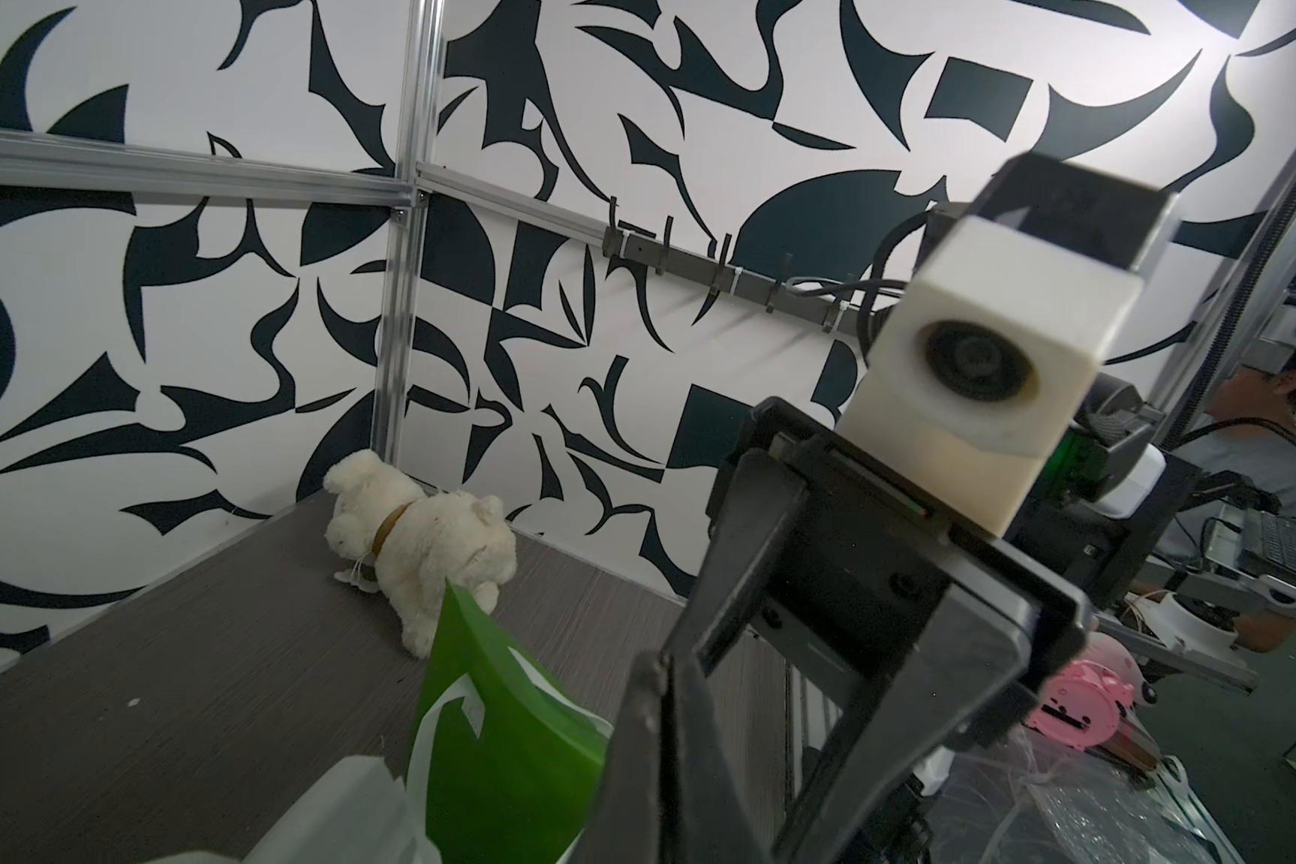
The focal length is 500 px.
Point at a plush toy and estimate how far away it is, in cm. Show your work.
Pixel: (440, 540)
Opposite edges: (341, 461), (490, 612)
Size in the image = √((490 - 341)² + (612 - 461)²) = 212 px
Actual size ≈ 24.8 cm
Depth = focal length × actual size / size in the image = 500 × 24.8 / 212 = 58.5 cm
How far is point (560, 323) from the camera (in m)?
0.767
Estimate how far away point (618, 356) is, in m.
0.759
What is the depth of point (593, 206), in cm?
70.8
